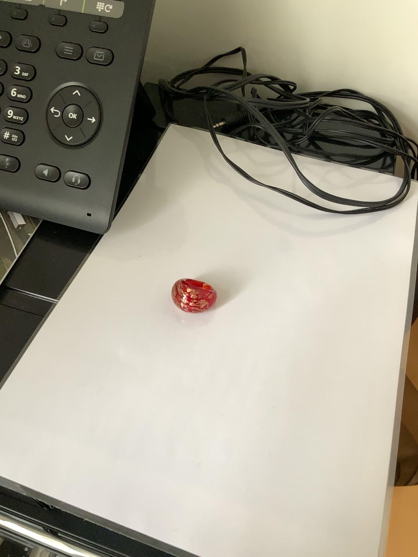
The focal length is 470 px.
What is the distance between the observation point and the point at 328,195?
36cm

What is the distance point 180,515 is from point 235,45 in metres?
0.40

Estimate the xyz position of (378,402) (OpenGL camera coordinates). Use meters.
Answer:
(0.09, -0.07, -0.26)

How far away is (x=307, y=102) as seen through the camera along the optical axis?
420 millimetres

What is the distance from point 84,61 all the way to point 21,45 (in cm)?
4

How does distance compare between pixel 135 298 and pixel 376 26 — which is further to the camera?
pixel 376 26

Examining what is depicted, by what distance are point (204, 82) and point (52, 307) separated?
0.30 m

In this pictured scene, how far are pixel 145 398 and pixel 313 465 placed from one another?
95mm

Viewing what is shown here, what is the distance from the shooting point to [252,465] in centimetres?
24

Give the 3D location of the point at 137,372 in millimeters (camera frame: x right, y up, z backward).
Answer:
(-41, -57, -269)

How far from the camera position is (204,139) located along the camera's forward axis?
396 millimetres

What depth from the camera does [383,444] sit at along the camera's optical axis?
246mm

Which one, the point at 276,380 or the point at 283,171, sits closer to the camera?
the point at 276,380

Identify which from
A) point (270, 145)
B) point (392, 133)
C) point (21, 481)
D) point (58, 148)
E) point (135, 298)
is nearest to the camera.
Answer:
point (21, 481)

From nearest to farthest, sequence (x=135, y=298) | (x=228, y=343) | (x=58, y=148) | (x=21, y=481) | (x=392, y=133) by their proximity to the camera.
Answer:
(x=21, y=481) → (x=228, y=343) → (x=135, y=298) → (x=58, y=148) → (x=392, y=133)

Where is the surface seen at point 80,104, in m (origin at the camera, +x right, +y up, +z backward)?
(-0.08, 0.11, -0.31)

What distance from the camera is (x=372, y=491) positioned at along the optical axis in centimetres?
23

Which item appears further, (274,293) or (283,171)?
(283,171)

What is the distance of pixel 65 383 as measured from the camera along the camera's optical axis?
27 cm

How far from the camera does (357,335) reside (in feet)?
0.93

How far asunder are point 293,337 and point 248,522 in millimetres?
105

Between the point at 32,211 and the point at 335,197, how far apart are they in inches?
8.9

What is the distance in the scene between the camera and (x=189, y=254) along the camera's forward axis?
12.8 inches
